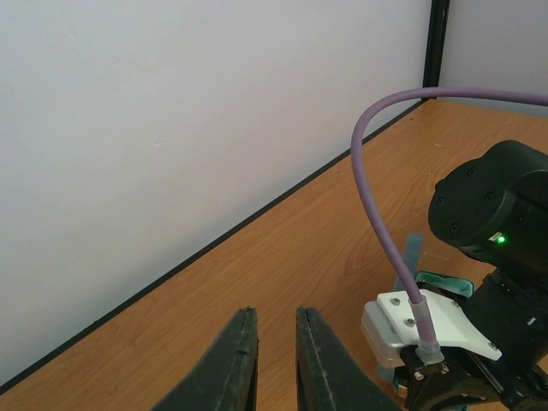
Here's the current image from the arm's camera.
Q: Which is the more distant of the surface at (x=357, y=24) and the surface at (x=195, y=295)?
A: Probably the surface at (x=357, y=24).
